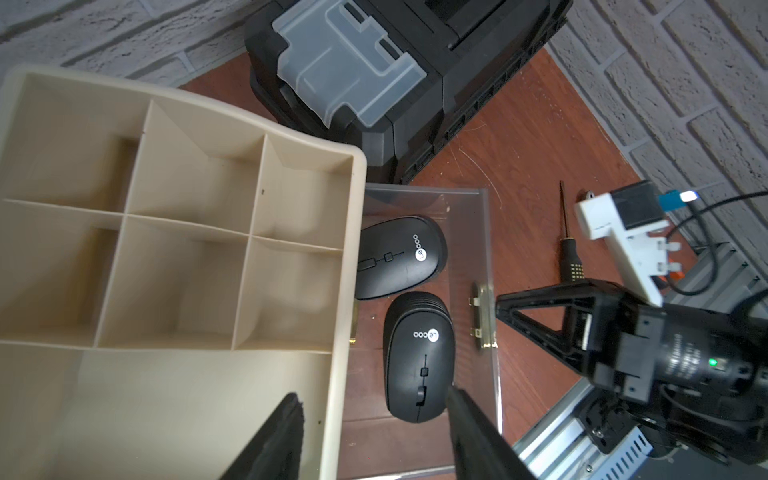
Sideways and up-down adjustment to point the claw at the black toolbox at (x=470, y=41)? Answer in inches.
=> 3.7 inches to the right; 5.5 inches up
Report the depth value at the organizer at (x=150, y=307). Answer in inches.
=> 5.6 inches
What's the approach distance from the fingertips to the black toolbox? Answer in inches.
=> 10.5 inches
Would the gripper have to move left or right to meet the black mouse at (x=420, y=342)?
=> Right
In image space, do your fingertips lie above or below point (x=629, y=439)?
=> Above
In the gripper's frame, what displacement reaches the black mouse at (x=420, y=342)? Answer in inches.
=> 1.3 inches to the right; 2.7 inches down; 3.7 inches forward
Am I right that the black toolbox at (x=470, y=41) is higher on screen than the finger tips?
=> Yes
